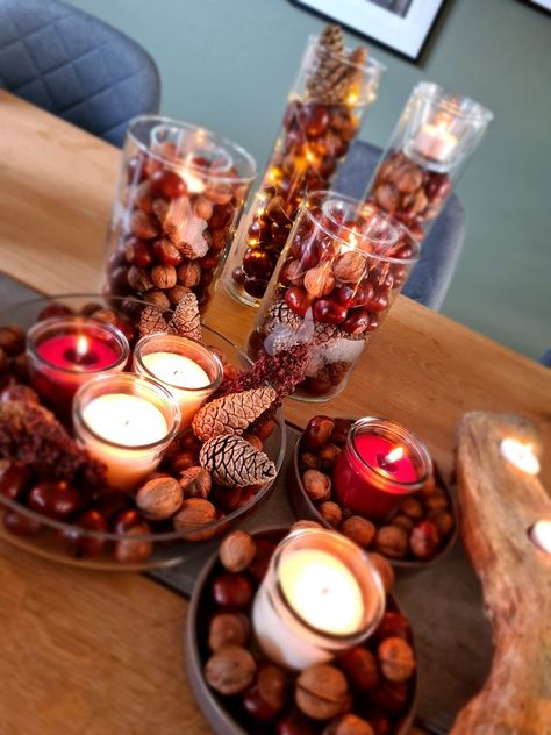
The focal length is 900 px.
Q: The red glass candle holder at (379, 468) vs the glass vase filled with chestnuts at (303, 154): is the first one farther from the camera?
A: nope
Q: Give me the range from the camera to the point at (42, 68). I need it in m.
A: Depth: 1.234 metres.
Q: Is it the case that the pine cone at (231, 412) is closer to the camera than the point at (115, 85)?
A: yep
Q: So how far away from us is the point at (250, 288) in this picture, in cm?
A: Close to 85.1 centimetres.
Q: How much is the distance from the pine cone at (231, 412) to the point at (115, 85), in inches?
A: 30.0 inches
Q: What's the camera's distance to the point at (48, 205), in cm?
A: Somewhere near 84.4 centimetres.
